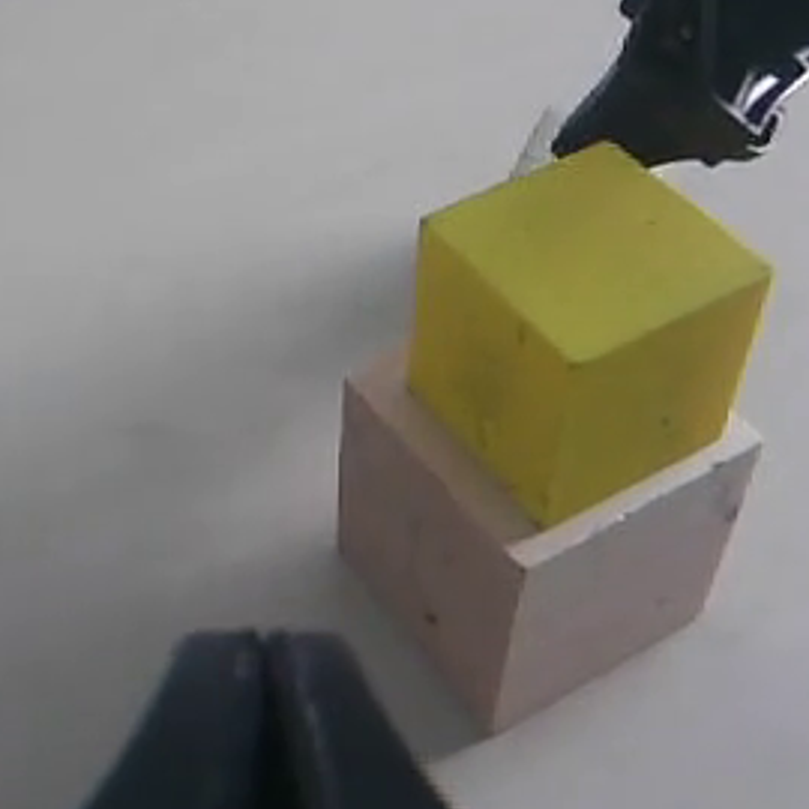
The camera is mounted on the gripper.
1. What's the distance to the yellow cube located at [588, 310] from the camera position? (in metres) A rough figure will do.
0.33 m
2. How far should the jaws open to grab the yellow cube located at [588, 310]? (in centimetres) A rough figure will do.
9 cm
